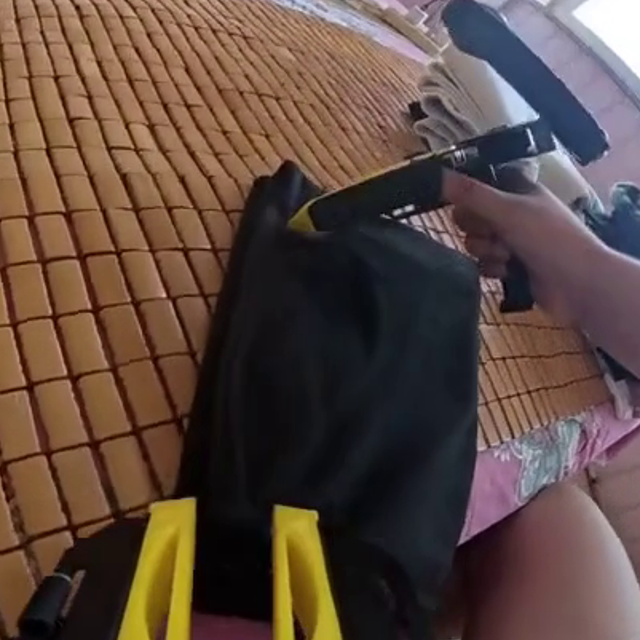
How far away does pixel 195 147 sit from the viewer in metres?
0.445

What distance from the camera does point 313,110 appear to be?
0.631 metres

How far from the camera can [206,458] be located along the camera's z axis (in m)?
0.256

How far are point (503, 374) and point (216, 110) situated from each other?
44.2 cm

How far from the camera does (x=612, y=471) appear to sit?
5.561ft

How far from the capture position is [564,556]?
396 mm

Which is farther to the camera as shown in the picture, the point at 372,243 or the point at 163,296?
the point at 372,243

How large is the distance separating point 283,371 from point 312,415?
0.037m

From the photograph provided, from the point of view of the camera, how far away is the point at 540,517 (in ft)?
1.511

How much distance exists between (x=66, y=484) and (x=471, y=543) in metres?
0.449

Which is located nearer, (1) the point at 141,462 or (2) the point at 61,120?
(1) the point at 141,462

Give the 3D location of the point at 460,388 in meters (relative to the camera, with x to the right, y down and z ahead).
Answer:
(0.129, 0.056, 0.405)

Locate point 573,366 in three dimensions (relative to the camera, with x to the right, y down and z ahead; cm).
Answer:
(40.7, 4.3, 68.0)

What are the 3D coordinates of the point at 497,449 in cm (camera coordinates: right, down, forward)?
(19.1, 12.3, 44.9)

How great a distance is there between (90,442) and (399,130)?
711 millimetres

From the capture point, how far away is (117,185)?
0.356 m

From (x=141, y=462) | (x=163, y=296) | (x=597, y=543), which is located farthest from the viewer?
(x=597, y=543)

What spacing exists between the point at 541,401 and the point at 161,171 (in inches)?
19.94

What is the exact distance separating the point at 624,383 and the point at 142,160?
80.6 centimetres

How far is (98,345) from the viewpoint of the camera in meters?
0.269

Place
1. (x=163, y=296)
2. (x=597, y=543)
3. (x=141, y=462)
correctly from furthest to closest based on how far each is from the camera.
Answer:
(x=597, y=543) > (x=163, y=296) > (x=141, y=462)

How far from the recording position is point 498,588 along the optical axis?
38.8 centimetres

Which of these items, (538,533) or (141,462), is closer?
(141,462)
